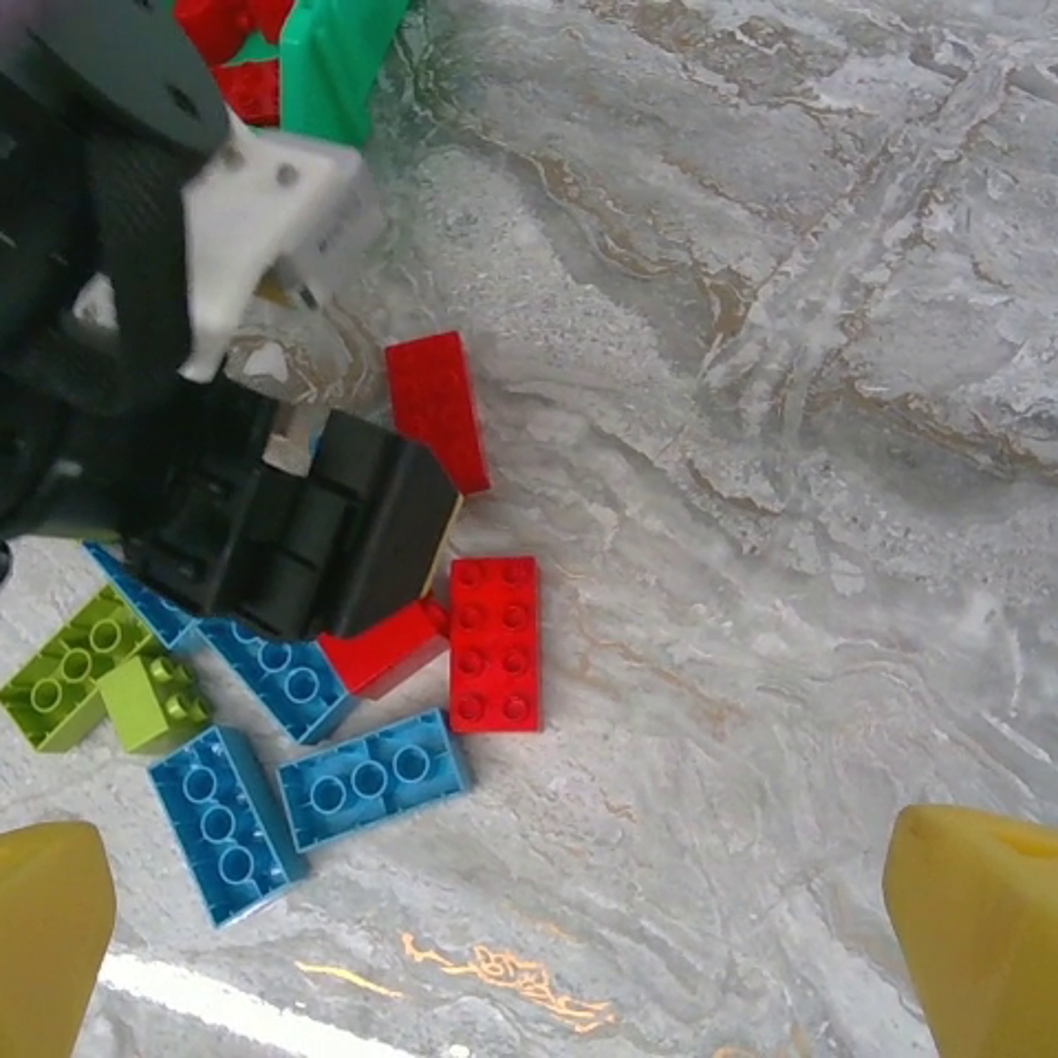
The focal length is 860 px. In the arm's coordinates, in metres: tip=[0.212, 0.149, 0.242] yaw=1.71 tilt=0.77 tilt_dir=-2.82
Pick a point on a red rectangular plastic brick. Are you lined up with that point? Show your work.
Red rectangular plastic brick: pixel (492, 589)
Spot straight below the gripper: (610, 822)
Error right in the image ≈ -0.037 m
Error up in the image ≈ 0.083 m
Image right, in the arm's axes = (cos(yaw), sin(yaw)) = (cos(1.71), sin(1.71)) = (-0.139, 0.990)
Image up, in the arm's axes = (-sin(yaw), cos(yaw)) = (-0.990, -0.139)
Move = error right × image right + error up × image up = -0.037 × (-0.139, 0.990) + 0.083 × (-0.990, -0.139) = (-0.077, -0.048) m
New position = tip + move = (0.212, 0.149) + (-0.077, -0.048) = (0.135, 0.101) m
Length of the move = √((-0.077)² + (-0.048)²) = 0.091 m
Lined up (within 0.02 m)? 0.091 ≥ 0.02, so no
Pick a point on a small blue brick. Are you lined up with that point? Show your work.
Small blue brick: pixel (400, 770)
Spot straight below the gripper: (610, 822)
Error right in the image ≈ -0.071 m
Error up in the image ≈ 0.020 m
Image right, in the arm's axes = (cos(yaw), sin(yaw)) = (cos(1.71), sin(1.71)) = (-0.139, 0.990)
Image up, in the arm's axes = (-sin(yaw), cos(yaw)) = (-0.990, -0.139)
Move = error right × image right + error up × image up = -0.071 × (-0.139, 0.990) + 0.020 × (-0.990, -0.139) = (-0.010, -0.073) m
New position = tip + move = (0.212, 0.149) + (-0.010, -0.073) = (0.202, 0.076) m
Length of the move = √((-0.010)² + (-0.073)²) = 0.074 m
Lined up (within 0.02 m)? 0.074 ≥ 0.02, so no
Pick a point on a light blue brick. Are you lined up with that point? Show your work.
Light blue brick: pixel (292, 677)
Spot straight below the gripper: (610, 822)
Error right in the image ≈ -0.112 m
Error up in the image ≈ 0.053 m
Image right, in the arm's axes = (cos(yaw), sin(yaw)) = (cos(1.71), sin(1.71)) = (-0.139, 0.990)
Image up, in the arm's axes = (-sin(yaw), cos(yaw)) = (-0.990, -0.139)
Move = error right × image right + error up × image up = -0.112 × (-0.139, 0.990) + 0.053 × (-0.990, -0.139) = (-0.037, -0.118) m
New position = tip + move = (0.212, 0.149) + (-0.037, -0.118) = (0.175, 0.031) m
Length of the move = √((-0.037)² + (-0.118)²) = 0.124 m
Lined up (within 0.02 m)? 0.124 ≥ 0.02, so no
